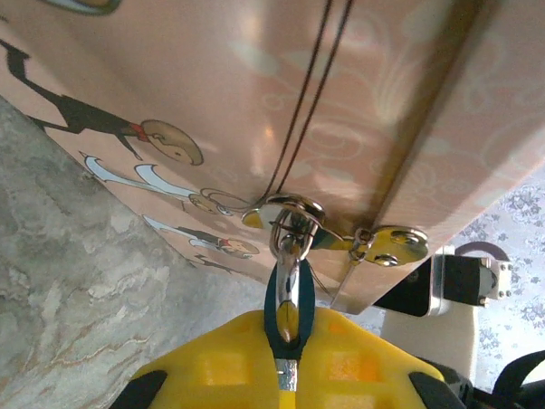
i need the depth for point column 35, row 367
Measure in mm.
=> Maybe 89 mm.
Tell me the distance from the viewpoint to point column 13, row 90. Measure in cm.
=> Roughly 6.3 cm from the viewpoint.
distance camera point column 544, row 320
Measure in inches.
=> Around 22.2 in.
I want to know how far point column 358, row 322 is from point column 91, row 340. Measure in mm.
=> The distance is about 574 mm.
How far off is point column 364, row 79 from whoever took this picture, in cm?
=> Roughly 4.3 cm.
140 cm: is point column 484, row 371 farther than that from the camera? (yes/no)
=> no
